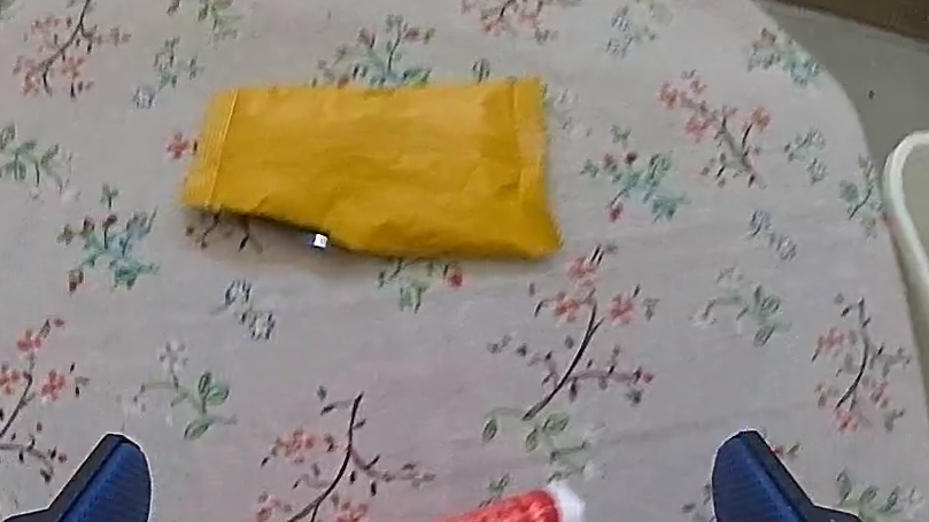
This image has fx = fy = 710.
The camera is 229 millimeters above the table.
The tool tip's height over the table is 96 millimeters.
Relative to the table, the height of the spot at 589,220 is 0 millimeters.
